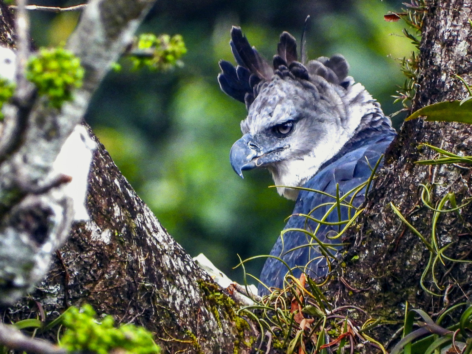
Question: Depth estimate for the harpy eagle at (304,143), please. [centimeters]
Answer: 106.6 cm from the camera.

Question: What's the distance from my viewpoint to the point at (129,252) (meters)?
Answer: Looks like 0.598 m.

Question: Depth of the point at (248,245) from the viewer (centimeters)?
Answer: 144.6 cm or so.

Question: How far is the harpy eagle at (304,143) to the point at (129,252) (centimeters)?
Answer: About 50.3 cm, straight-line.

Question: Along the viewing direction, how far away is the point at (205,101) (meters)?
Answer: About 1.307 m from the camera.

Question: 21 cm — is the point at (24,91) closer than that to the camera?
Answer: No.

